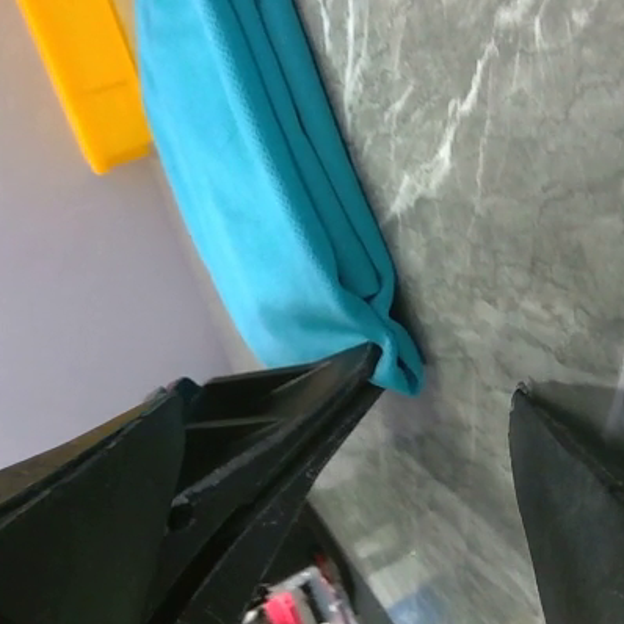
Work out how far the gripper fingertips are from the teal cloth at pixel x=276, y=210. About 72 millimetres
